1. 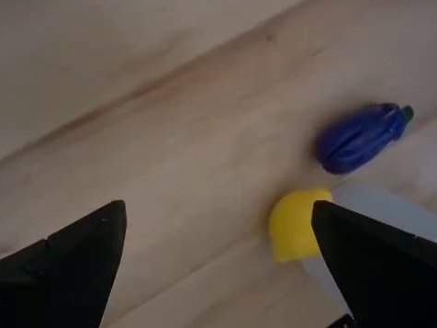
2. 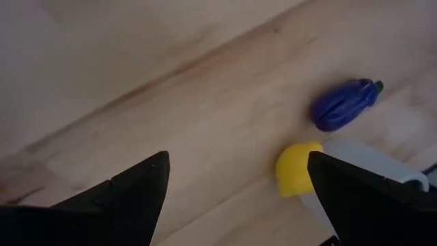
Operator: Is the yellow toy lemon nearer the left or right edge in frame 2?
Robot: Right.
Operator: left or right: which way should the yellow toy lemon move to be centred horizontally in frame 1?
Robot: Left.
